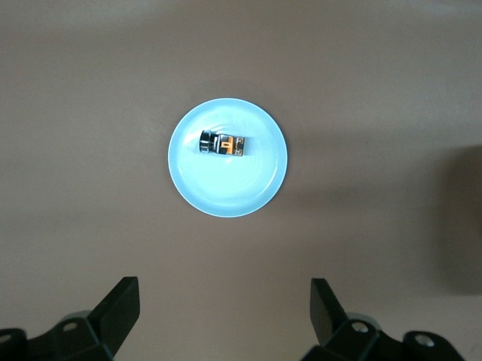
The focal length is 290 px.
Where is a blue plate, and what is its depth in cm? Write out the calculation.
Location: (224, 186)
Edges: (168, 157), (287, 157)
Size in the image = 287 - 168 = 119 px
Physical size: about 18.7 cm
Distance from the camera = focal length * physical size / size in the image = 290 * 18.7 / 119 = 45.6 cm
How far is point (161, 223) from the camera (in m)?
0.49
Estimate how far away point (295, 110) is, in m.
0.46
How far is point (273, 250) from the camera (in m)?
0.50
